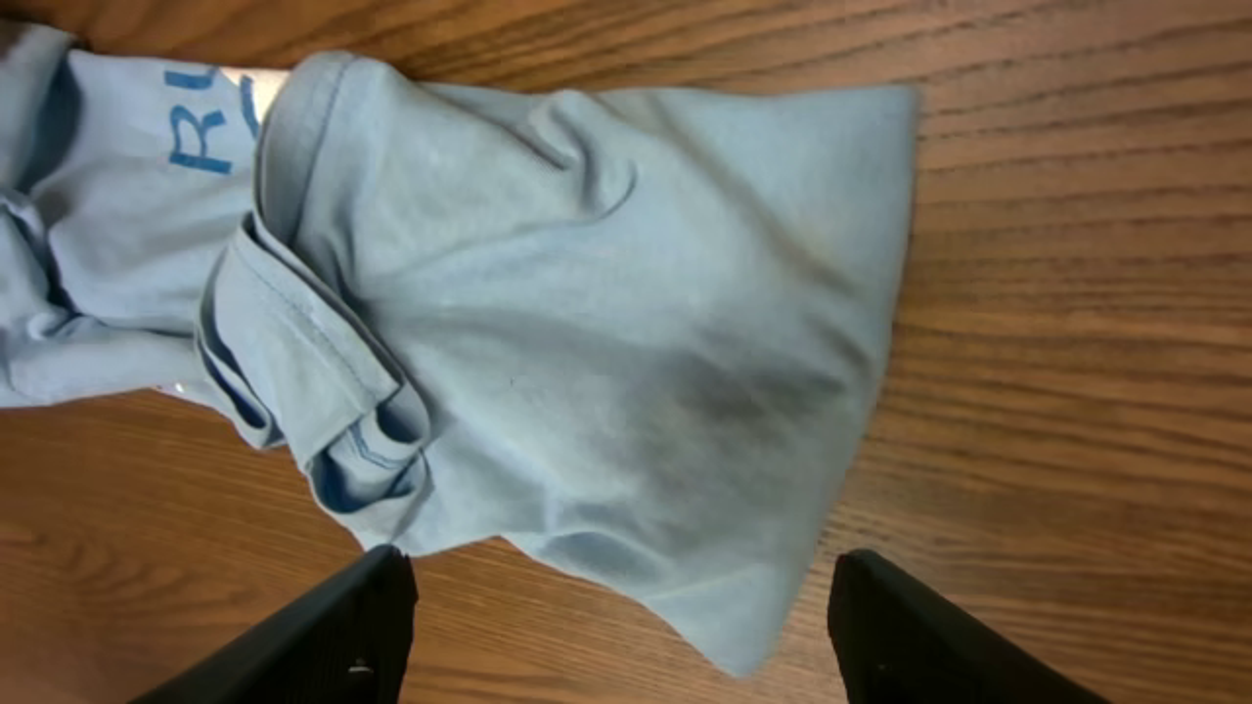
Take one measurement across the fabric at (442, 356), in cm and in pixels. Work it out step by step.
Actual size ≈ 25.6 cm
Opposite edges: (174, 340), (877, 384)
Size in the image = √((877 - 174)² + (384 - 340)²) = 704 px
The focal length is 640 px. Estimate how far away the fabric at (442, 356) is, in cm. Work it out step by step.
Distance = focal length × actual size / size in the image = 640 × 25.6 / 704 = 23.3 cm
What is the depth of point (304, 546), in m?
0.31
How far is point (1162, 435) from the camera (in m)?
0.17
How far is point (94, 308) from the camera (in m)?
0.26
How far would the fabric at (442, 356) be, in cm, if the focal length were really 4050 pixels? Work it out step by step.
Distance = focal length × actual size / size in the image = 4050 × 25.6 / 704 = 147.3 cm
